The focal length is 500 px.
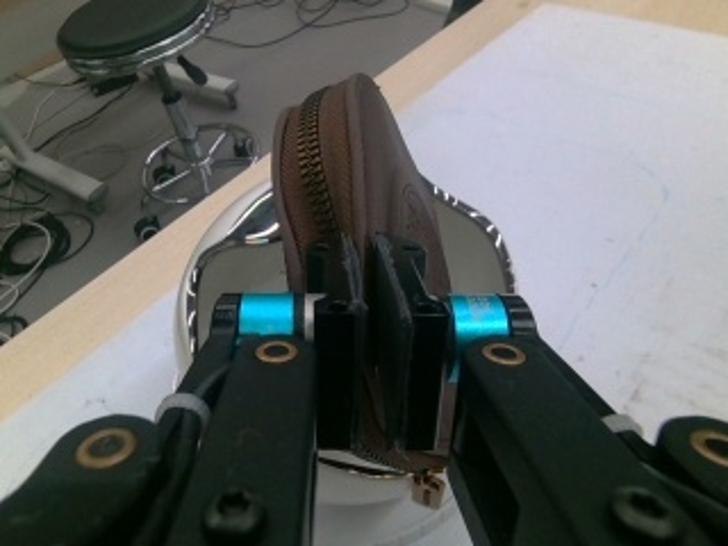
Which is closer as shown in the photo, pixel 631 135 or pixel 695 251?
pixel 695 251

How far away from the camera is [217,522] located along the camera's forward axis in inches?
1.76

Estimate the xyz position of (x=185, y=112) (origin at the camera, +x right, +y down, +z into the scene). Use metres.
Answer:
(-0.441, -0.396, 1.179)

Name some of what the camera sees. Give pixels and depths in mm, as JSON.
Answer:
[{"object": "brown zip pouch", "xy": [371, 171], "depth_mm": 121}]

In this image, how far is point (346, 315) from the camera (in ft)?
0.276

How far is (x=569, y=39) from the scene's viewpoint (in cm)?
46.4

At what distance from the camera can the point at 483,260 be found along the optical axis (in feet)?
0.653

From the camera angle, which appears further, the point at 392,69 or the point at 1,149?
the point at 1,149

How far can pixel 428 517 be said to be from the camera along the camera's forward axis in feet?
0.693

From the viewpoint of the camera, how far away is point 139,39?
2.792ft

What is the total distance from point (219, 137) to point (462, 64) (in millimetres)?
1162

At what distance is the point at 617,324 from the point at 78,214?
1.494 metres

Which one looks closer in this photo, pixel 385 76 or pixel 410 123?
pixel 410 123

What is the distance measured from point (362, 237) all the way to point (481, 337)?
0.132ft

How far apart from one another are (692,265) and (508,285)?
16.4cm

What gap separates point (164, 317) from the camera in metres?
0.296

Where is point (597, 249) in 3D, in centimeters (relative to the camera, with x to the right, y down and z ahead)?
(13.8, -1.4, 30.7)

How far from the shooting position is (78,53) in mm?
864
